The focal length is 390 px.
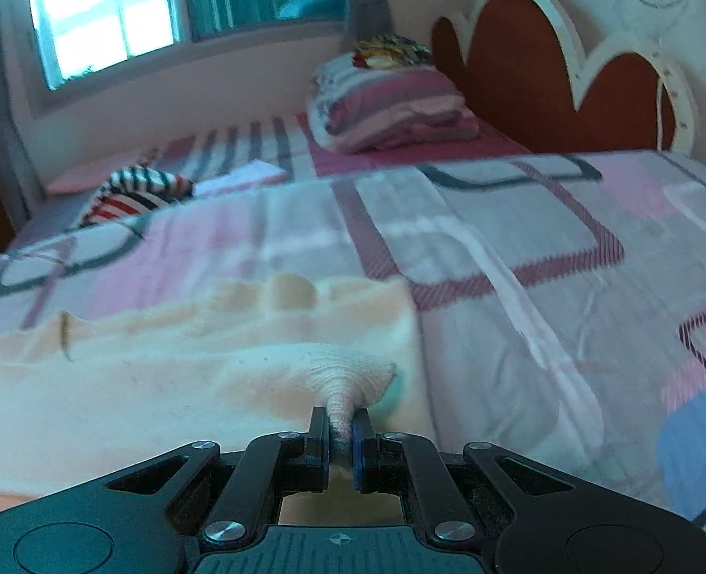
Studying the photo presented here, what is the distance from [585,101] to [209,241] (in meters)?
1.04

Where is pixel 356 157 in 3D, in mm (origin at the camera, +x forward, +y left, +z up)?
(1207, -13, 415)

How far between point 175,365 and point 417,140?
1.18 metres

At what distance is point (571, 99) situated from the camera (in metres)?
0.90

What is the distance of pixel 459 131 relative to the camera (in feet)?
4.00

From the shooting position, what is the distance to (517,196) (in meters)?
0.38

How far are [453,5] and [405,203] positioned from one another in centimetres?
167.8

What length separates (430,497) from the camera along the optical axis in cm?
6.5

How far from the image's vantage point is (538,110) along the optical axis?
3.519 feet

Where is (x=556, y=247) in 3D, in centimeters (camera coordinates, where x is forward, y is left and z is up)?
(31.0, -17.9, 3.8)

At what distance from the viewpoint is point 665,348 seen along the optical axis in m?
0.21

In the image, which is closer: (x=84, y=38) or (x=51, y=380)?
(x=51, y=380)

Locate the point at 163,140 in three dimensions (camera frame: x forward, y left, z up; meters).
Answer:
(1.686, 0.929, 0.748)

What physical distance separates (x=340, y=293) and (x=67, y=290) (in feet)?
0.93

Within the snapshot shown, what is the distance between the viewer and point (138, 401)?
0.674 ft

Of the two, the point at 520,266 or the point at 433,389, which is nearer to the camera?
the point at 433,389

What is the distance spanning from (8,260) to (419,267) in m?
0.54

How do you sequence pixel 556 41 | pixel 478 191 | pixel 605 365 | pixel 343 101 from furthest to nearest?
pixel 343 101 → pixel 556 41 → pixel 478 191 → pixel 605 365

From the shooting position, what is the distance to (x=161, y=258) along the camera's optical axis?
0.34 m

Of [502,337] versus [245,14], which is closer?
[502,337]

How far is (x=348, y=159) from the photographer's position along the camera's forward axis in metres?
1.20

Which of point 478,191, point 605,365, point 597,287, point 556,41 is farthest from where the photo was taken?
point 556,41

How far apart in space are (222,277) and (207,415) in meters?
0.15
